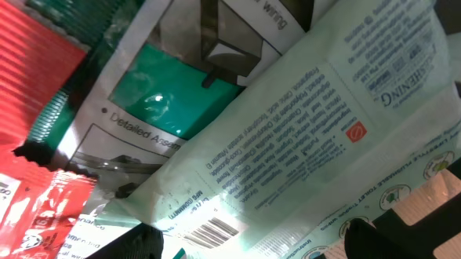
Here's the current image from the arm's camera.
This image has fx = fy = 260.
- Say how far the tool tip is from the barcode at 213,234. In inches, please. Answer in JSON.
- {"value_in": 0.7}
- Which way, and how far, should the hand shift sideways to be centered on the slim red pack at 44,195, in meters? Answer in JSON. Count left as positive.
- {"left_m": 0.062}
